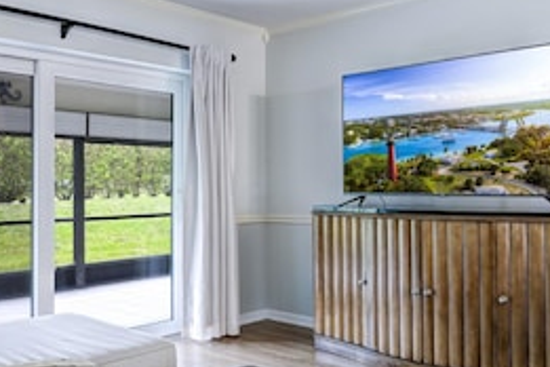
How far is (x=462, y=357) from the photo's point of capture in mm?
3374

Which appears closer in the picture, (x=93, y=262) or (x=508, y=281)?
(x=508, y=281)

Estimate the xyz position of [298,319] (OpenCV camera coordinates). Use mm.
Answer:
(161, 1064, 4765)

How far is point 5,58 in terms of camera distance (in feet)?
11.2

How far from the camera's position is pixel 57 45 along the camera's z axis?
353 centimetres

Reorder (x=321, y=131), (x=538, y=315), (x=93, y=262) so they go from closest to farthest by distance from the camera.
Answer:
(x=538, y=315)
(x=93, y=262)
(x=321, y=131)

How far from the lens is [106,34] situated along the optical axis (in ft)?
12.5

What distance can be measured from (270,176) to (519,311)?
227 cm

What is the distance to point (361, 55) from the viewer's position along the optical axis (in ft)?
14.5

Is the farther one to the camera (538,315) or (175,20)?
(175,20)

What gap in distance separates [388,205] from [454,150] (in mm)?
597

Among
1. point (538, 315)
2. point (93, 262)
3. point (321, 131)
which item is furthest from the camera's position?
point (321, 131)

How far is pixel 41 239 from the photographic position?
354 centimetres

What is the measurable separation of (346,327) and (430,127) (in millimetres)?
1357

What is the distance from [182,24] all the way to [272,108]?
1.06 meters

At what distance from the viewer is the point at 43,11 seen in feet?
11.3

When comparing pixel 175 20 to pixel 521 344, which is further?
pixel 175 20

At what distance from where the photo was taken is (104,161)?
396cm

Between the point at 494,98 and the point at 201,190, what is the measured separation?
1975 mm

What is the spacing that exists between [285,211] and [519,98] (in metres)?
1.96

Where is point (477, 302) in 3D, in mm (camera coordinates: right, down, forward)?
(1069, 640, 3352)

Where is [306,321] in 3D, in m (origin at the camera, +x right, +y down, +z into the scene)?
(0.22, 1.07, 4.71)

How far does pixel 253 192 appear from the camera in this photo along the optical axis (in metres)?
4.90
